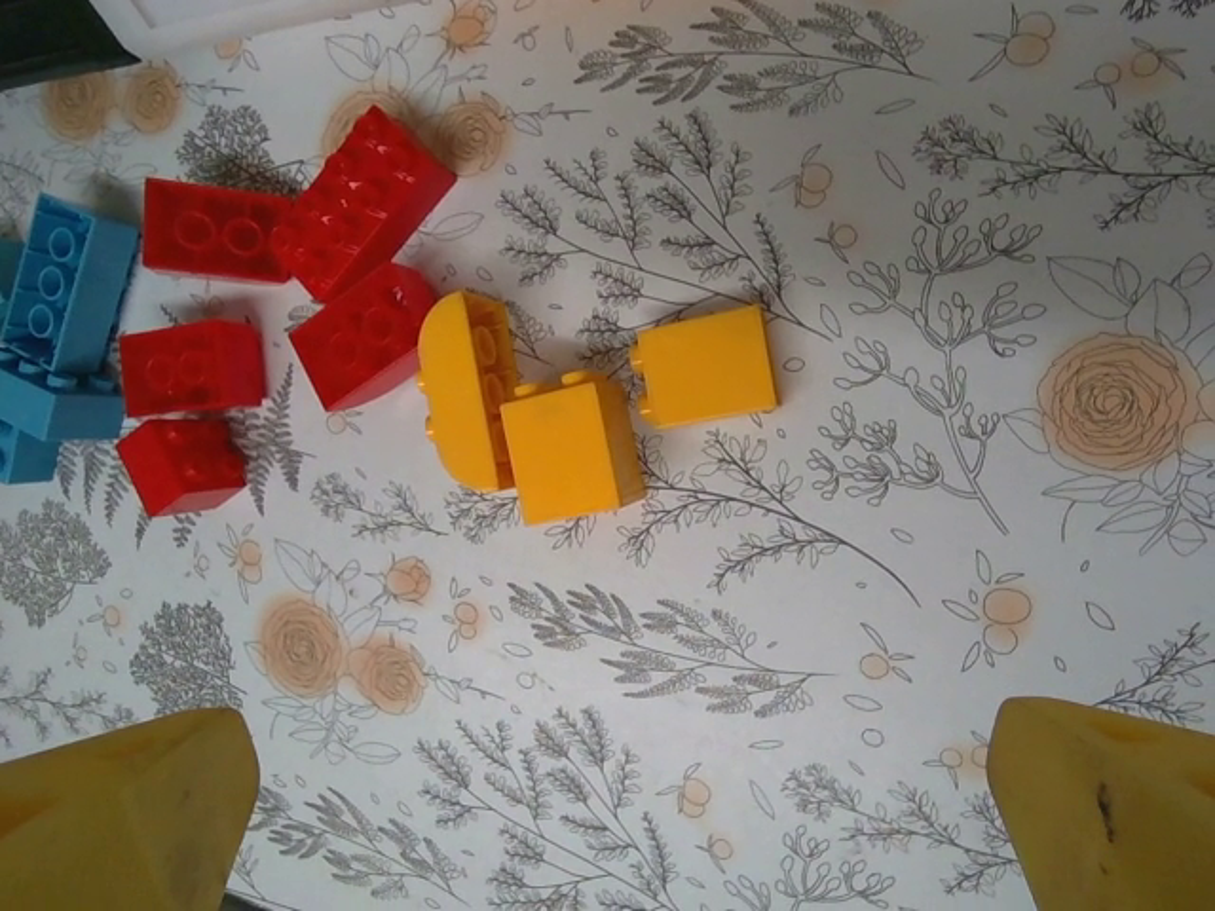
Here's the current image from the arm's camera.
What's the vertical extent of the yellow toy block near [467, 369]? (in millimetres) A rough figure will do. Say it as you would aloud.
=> thirty-two millimetres
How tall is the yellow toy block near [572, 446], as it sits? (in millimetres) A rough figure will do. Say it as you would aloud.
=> thirty-two millimetres
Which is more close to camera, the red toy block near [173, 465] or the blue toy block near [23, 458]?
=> the red toy block
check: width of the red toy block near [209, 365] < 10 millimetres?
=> no
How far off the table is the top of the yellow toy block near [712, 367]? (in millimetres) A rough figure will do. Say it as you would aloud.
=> sixteen millimetres
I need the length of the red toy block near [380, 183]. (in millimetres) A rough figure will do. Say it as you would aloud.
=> sixty-four millimetres
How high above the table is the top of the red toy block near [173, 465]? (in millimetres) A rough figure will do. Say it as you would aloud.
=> thirty-two millimetres
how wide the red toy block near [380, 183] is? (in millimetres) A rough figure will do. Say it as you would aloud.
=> thirty-six millimetres
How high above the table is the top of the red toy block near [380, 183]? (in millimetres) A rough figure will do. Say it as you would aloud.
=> twenty-two millimetres
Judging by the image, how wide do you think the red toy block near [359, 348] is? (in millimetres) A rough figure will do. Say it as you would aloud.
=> thirty-five millimetres
